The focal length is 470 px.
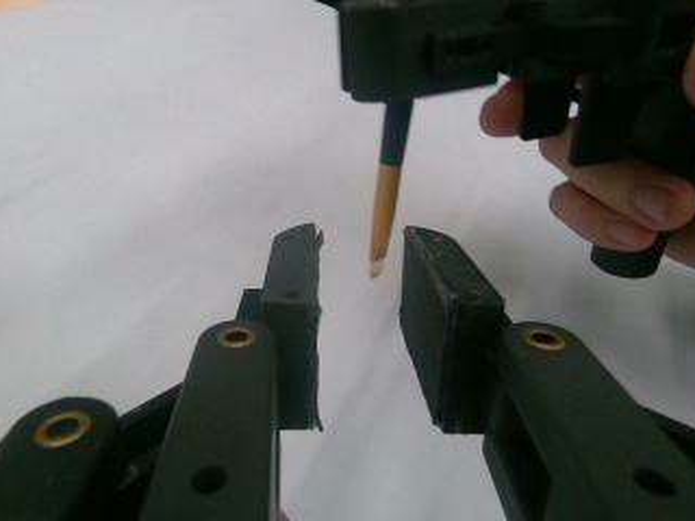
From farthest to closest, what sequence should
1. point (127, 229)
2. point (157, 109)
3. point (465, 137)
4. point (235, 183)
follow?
point (465, 137)
point (157, 109)
point (235, 183)
point (127, 229)

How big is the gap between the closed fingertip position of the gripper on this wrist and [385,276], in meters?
0.12

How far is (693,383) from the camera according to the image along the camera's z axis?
236 mm

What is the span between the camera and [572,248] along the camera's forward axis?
0.29 meters

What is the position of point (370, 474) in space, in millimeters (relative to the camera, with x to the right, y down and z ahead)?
(7, 73, 161)

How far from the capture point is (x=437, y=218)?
275 mm

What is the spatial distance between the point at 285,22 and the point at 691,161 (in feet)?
1.17

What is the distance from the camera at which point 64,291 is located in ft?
0.58

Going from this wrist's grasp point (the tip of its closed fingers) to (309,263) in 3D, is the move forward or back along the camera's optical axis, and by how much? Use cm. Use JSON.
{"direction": "back", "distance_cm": 2.1}

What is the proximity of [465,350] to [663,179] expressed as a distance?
11.8 cm

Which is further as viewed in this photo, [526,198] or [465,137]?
[465,137]

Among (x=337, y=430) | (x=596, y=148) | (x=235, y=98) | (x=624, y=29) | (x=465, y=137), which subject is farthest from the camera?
(x=465, y=137)

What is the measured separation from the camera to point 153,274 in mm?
194

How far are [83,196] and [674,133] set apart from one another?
23.8 cm

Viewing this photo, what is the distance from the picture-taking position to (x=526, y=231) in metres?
0.29

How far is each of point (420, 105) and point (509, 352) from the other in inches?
12.83

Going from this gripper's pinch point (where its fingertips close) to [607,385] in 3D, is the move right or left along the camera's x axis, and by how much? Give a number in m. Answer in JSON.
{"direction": "right", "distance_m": 0.033}

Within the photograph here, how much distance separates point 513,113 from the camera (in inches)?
6.59

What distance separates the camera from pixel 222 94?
310 mm

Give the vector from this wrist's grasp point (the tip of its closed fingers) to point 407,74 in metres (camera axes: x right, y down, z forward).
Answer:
(0.013, -0.048, 0.007)

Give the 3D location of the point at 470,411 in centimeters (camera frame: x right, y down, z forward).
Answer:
(2.1, 2.6, 8.4)

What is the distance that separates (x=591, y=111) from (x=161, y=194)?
18.7 cm

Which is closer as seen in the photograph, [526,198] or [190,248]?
[190,248]

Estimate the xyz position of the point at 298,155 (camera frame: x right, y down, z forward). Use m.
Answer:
(-0.030, -0.064, 0.283)

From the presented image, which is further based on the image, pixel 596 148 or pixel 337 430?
pixel 337 430

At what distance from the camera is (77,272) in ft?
0.61

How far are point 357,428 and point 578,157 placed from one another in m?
0.12
